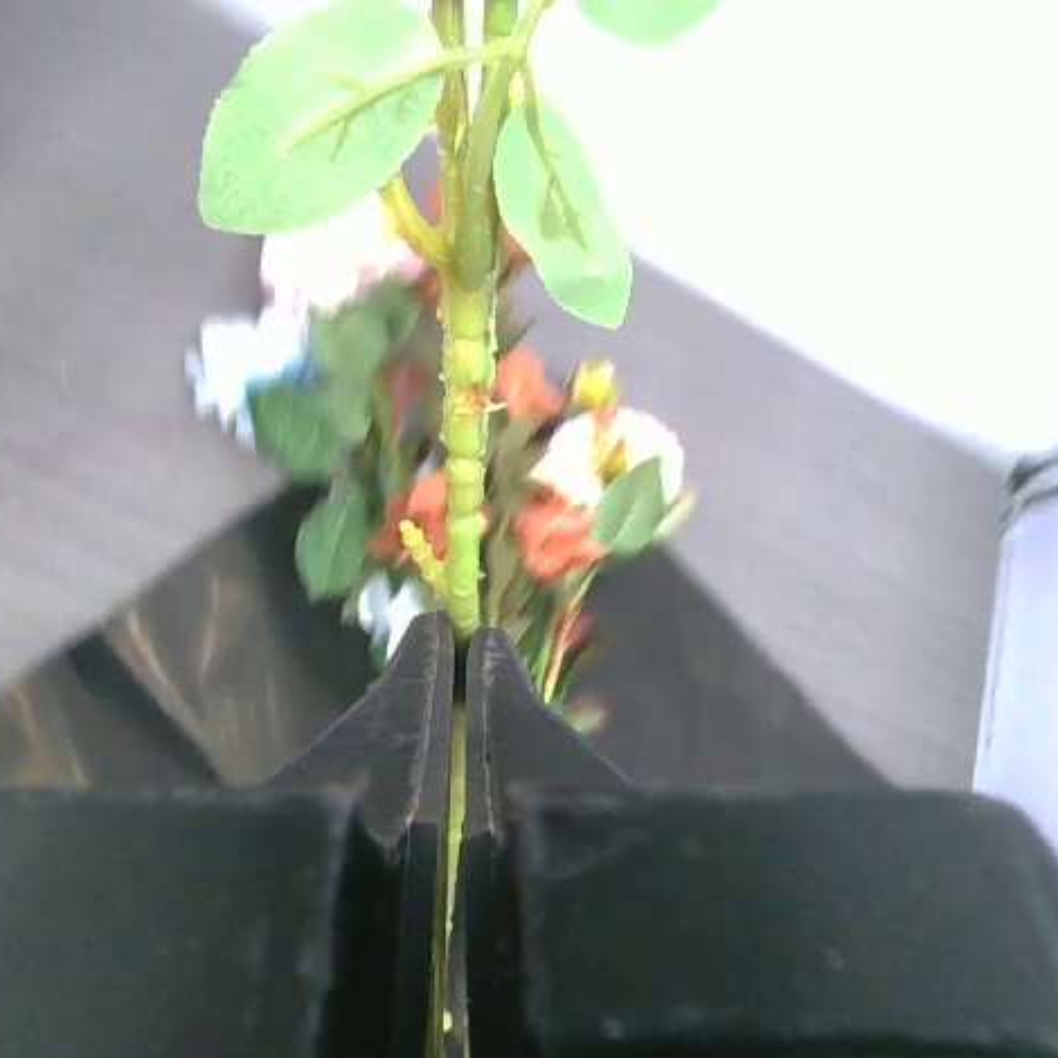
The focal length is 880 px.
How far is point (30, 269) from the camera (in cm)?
43.7
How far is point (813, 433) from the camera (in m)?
0.59
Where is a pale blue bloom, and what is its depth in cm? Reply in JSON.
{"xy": [244, 354], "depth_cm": 42.5}
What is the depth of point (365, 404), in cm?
40.1
